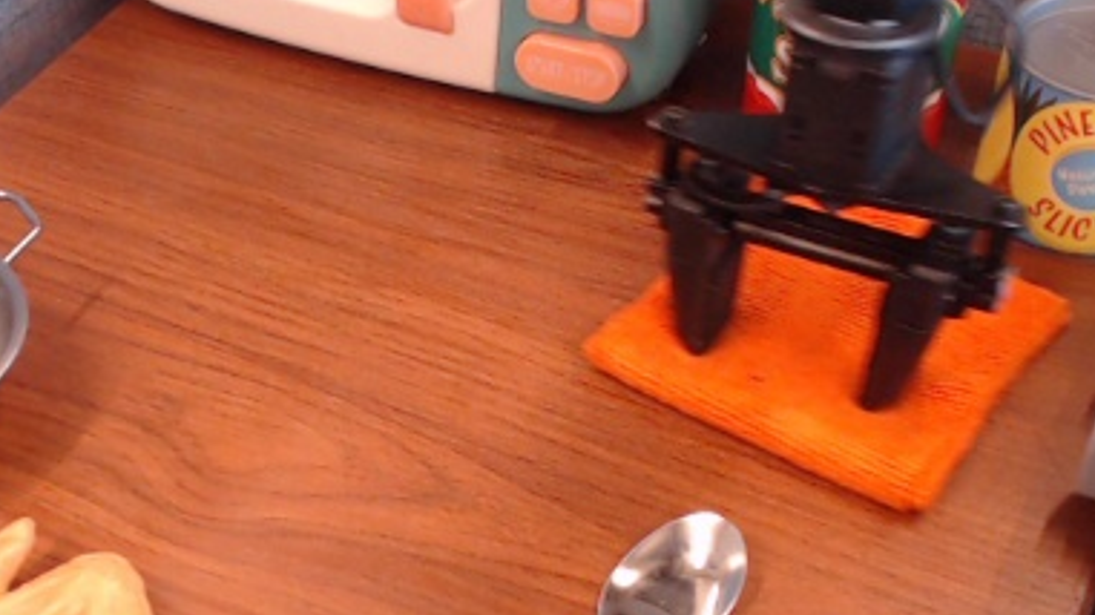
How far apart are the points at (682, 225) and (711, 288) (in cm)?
2.2
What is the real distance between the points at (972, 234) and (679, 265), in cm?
8.1
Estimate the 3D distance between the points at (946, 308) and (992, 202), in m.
0.031
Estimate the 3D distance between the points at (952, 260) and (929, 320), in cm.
1.7
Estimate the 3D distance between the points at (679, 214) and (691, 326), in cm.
3.7
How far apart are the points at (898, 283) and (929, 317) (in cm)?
1.2
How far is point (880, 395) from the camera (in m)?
0.487
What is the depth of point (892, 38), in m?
0.426
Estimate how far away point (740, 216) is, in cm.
48.8
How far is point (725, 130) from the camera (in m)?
0.482
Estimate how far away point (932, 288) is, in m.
0.458
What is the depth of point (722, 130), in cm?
48.2
